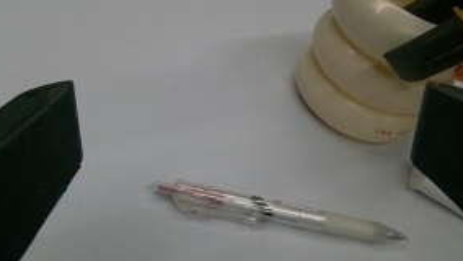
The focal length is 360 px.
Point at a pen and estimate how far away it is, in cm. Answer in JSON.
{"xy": [204, 201], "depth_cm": 19.0}
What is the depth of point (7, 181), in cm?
6.3
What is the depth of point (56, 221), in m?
0.17
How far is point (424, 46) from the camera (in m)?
0.18
